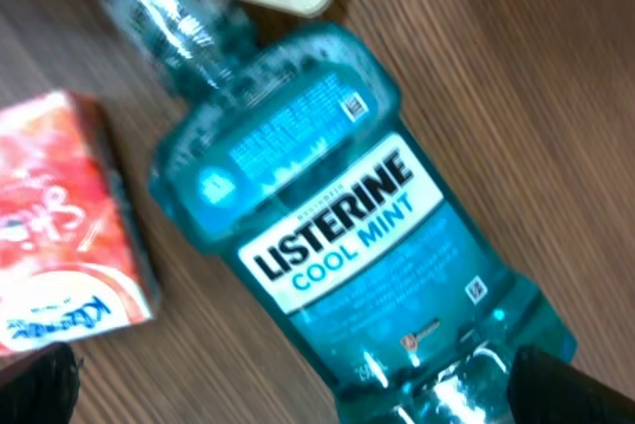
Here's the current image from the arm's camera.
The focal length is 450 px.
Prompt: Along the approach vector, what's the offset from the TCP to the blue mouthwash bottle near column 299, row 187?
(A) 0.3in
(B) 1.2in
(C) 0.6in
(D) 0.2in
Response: (B) 1.2in

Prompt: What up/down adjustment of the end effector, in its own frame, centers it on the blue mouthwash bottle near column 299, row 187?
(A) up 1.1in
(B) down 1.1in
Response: (A) up 1.1in

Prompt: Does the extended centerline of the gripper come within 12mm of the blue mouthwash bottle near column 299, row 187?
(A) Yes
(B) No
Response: (B) No

